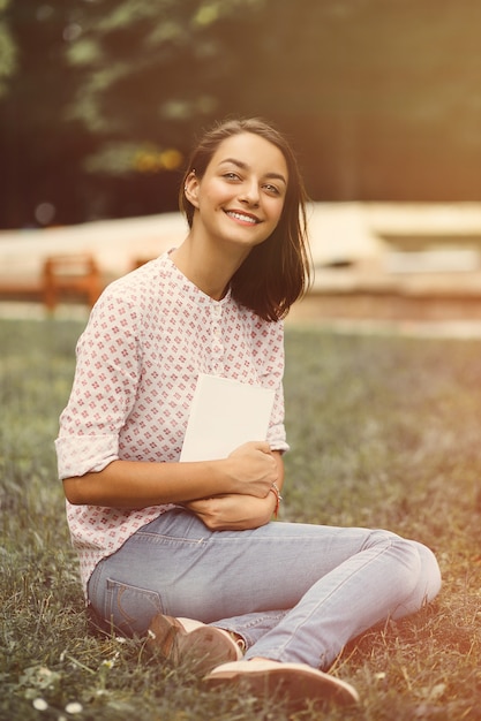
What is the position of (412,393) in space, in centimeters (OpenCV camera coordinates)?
(116, 22, 730)

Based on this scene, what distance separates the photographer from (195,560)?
2721mm

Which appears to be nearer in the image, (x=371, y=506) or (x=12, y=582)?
(x=12, y=582)

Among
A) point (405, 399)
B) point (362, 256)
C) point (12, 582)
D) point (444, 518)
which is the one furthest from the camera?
point (362, 256)

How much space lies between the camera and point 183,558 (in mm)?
2725

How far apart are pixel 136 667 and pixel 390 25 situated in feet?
65.8

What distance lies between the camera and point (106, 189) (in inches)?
1085

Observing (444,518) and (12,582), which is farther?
(444,518)

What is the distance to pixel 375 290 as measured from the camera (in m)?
12.0

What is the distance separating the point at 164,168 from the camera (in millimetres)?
25750

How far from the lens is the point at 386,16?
68.6 ft

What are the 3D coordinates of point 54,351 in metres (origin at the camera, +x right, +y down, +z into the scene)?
(-1.56, -0.07, 9.03)

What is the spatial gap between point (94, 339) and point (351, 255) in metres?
12.4

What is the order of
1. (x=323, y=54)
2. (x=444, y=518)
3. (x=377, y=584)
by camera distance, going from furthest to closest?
1. (x=323, y=54)
2. (x=444, y=518)
3. (x=377, y=584)

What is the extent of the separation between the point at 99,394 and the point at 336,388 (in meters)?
4.85

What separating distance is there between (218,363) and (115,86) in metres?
20.1

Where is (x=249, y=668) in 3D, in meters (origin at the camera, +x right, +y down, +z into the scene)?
(0.02, 0.68, 2.39)

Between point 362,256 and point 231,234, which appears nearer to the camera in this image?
point 231,234

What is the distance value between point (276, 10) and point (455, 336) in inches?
488

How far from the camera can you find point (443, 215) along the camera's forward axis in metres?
18.9

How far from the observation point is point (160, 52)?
2117 centimetres

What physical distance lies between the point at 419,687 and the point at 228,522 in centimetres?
61

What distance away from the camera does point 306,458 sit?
535 centimetres
